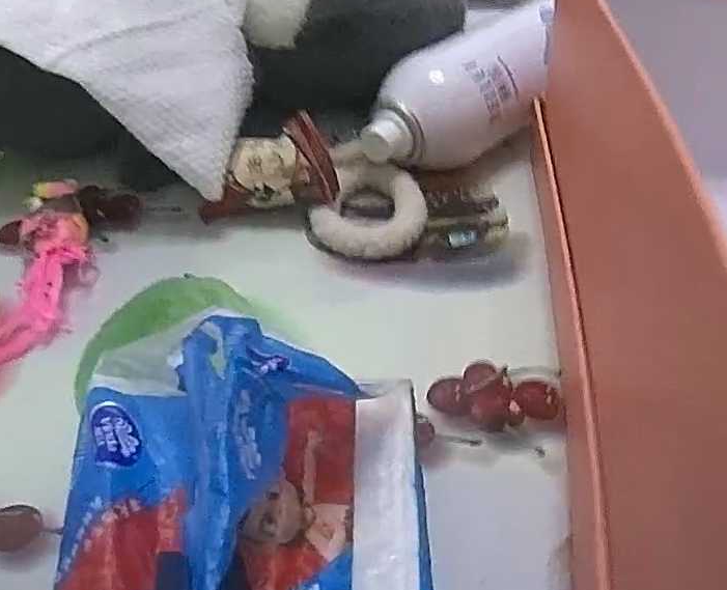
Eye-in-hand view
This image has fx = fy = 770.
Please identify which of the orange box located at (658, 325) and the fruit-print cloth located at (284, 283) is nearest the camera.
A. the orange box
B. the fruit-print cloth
A
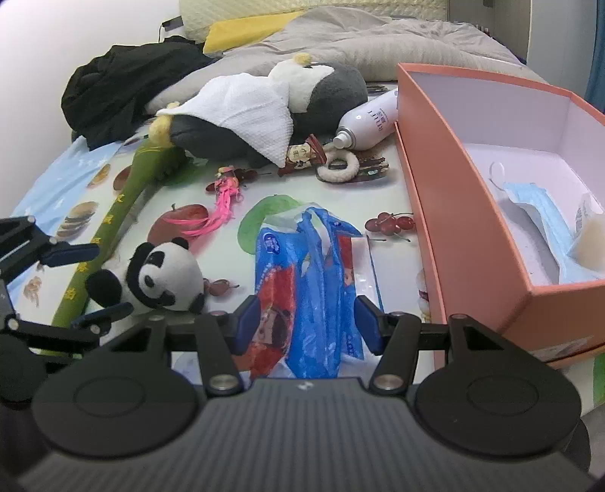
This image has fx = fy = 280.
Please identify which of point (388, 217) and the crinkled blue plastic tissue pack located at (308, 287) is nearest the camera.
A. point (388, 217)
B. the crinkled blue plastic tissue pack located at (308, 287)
B
